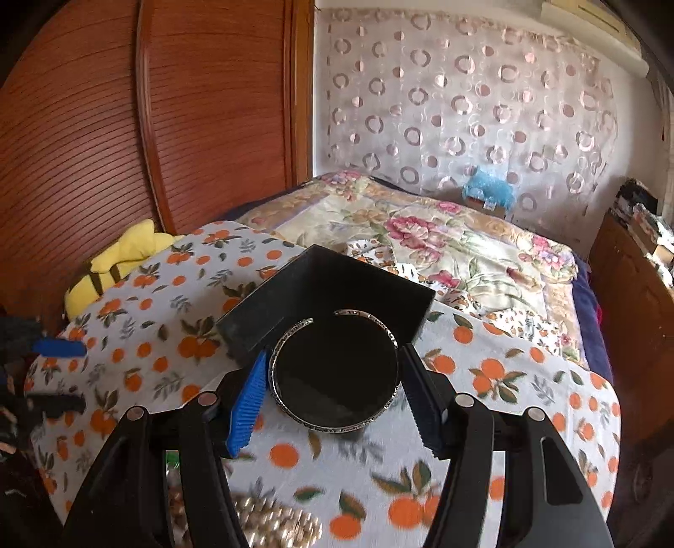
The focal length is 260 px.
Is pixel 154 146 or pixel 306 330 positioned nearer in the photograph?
pixel 306 330

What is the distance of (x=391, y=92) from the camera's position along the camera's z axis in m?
1.514

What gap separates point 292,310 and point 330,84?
86.08 inches

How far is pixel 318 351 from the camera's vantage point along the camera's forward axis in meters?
0.107

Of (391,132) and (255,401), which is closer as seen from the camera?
(255,401)

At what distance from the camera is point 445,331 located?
0.245 meters

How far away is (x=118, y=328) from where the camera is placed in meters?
0.235

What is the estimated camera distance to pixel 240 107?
32.40 inches

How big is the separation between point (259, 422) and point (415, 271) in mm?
665

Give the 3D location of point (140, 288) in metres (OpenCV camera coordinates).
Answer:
(-0.275, 0.006, 0.289)

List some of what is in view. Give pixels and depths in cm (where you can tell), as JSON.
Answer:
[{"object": "wooden wardrobe", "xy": [148, 127], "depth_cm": 54.1}, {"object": "silver cuff bangle", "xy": [379, 415]}]

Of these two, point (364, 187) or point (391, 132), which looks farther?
point (391, 132)

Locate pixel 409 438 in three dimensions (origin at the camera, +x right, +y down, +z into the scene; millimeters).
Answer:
(56, 118, 168)

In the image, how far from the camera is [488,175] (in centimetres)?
152.5

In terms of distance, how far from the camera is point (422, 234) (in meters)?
0.978

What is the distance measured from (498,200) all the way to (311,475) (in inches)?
74.65

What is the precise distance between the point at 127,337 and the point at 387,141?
205.5cm

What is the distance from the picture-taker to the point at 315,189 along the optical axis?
3.948 feet
